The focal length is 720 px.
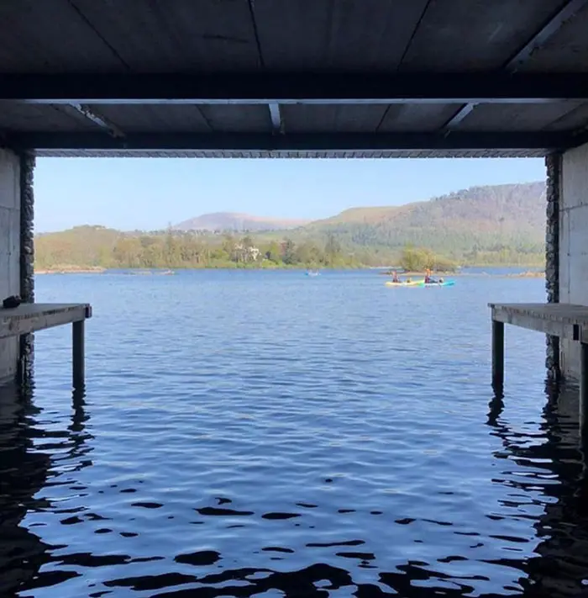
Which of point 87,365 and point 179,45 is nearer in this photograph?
point 179,45

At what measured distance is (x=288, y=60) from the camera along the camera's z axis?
908 centimetres

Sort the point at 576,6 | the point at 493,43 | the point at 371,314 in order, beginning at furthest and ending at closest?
the point at 371,314, the point at 493,43, the point at 576,6

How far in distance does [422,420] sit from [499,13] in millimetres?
7335

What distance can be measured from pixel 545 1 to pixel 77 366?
12711 millimetres

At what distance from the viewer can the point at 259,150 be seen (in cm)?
1397

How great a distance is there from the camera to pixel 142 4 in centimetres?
736

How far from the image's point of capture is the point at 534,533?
704 centimetres

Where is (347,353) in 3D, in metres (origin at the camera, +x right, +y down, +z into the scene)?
(1.82, 1.86, 24.66)

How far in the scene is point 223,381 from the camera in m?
17.8

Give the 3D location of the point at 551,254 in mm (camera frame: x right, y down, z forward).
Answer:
(5780, -999, 16250)

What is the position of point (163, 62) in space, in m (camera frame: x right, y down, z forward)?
(-1.65, -2.99, 9.16)

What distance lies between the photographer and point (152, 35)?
8227mm

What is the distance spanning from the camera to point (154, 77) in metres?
9.68

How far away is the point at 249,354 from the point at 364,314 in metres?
24.7

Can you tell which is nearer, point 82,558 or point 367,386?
point 82,558

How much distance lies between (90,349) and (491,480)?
19632mm

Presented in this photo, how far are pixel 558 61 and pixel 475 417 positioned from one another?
255 inches

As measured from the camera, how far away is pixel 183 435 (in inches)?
449

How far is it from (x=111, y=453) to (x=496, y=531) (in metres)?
5.54

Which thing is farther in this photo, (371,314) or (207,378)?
(371,314)

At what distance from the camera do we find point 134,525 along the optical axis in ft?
23.5

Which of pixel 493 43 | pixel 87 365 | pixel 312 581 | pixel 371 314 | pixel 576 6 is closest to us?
pixel 312 581
